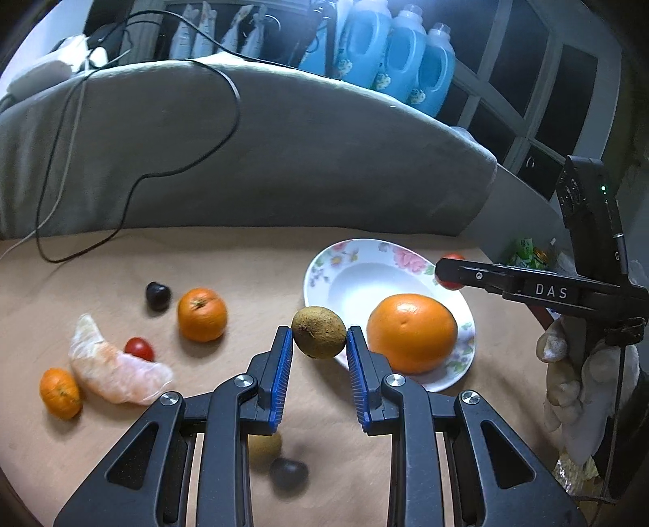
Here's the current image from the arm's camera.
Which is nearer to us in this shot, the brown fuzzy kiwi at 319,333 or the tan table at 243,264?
brown fuzzy kiwi
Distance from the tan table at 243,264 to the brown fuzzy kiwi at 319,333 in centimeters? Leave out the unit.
16.0
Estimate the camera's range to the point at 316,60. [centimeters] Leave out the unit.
30.6
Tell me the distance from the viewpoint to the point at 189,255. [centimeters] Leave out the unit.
23.5
